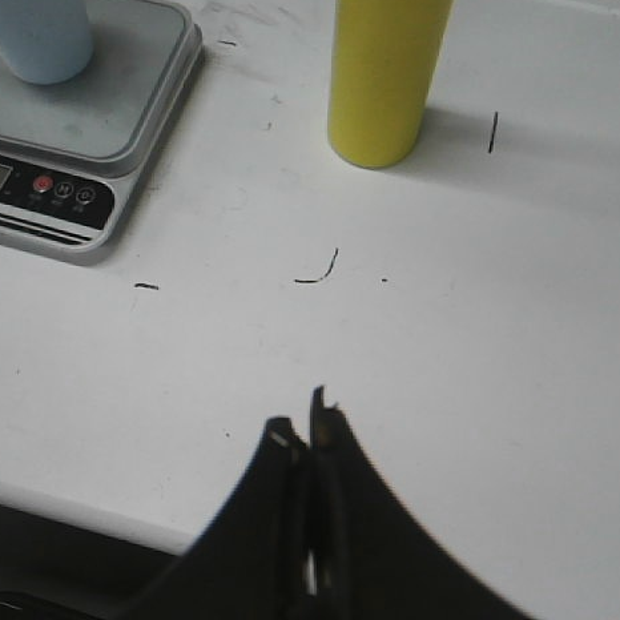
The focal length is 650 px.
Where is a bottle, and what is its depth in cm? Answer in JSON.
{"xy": [383, 67], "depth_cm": 36.3}
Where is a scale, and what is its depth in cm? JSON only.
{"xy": [52, 113], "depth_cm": 42.0}
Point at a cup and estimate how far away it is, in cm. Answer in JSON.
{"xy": [25, 29], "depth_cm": 37.7}
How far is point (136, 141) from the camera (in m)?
0.411
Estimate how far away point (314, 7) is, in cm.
52.1
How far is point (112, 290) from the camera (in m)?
0.403
